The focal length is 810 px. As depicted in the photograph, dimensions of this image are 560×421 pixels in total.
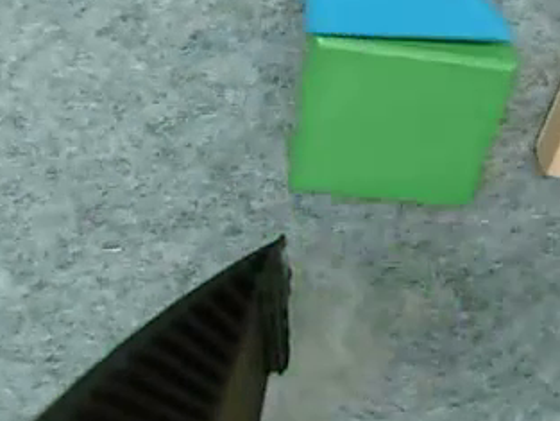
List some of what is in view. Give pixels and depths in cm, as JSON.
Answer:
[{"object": "green square", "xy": [398, 117], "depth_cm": 13.8}]

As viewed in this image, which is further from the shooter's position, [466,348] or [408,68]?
[466,348]

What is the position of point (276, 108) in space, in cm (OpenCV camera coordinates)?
(-0.1, -1.9, 15.0)

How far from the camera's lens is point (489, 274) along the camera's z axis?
0.594 ft

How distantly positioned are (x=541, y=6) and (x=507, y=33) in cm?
1.2

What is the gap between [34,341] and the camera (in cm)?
19.7

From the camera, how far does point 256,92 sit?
148mm

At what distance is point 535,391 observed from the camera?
210 mm

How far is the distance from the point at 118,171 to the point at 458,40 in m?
0.07

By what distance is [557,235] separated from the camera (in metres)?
0.17

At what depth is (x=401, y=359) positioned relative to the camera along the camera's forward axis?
20.1cm

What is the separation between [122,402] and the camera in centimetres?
9.6

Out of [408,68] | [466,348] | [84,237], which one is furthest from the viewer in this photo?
[466,348]

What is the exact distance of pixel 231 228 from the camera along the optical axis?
17.2 cm

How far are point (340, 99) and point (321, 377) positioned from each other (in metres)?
0.09

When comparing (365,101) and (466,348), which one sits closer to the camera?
(365,101)

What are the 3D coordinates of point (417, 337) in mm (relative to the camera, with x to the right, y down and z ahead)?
(33, 30, 195)

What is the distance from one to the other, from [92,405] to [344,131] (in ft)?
0.22
